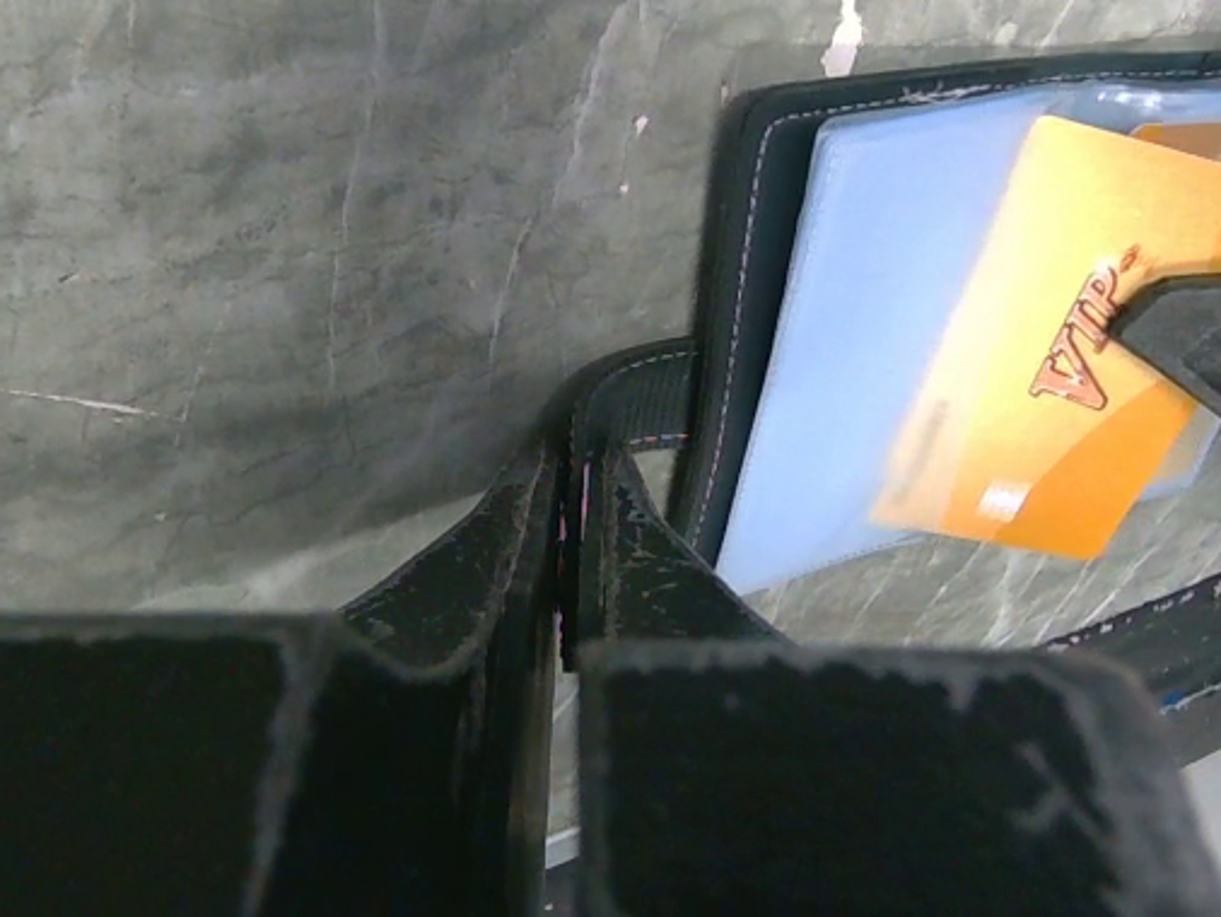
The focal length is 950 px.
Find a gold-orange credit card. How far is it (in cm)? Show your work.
Location: (1038, 428)
Opposite edges: (1018, 544), (1188, 152)
Apparent span = √((1188 − 1018)² + (544 − 152)²) = 427 px
True span ≈ 8.4 cm
Distance from the camera = focal length × true span ÷ apparent span = 950 × 8.4 ÷ 427 = 18.7 cm
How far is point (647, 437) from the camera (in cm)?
15.6
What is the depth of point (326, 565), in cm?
14.4
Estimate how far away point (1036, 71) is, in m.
0.153
